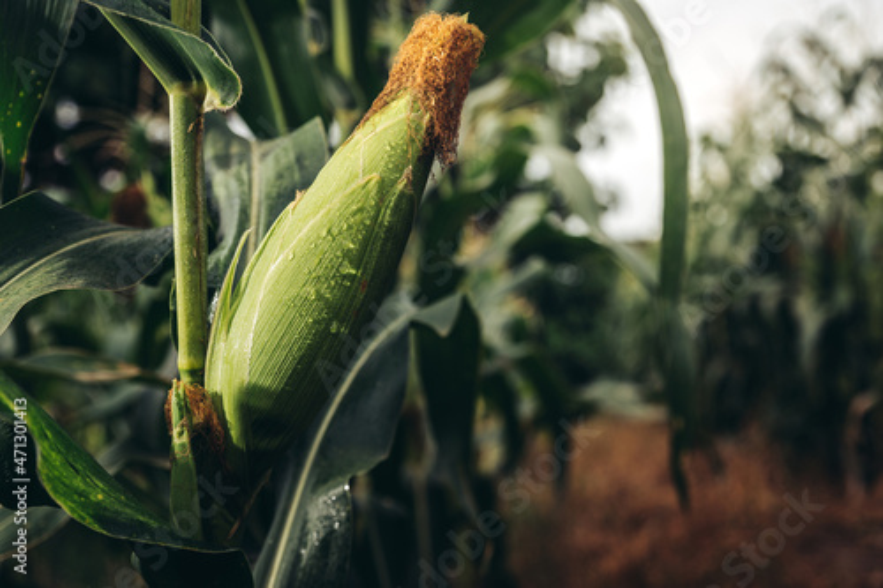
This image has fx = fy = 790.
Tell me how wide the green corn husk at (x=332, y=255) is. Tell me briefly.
I'd estimate 2.6 in.
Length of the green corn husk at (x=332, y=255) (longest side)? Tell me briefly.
Maybe 10.2 in.
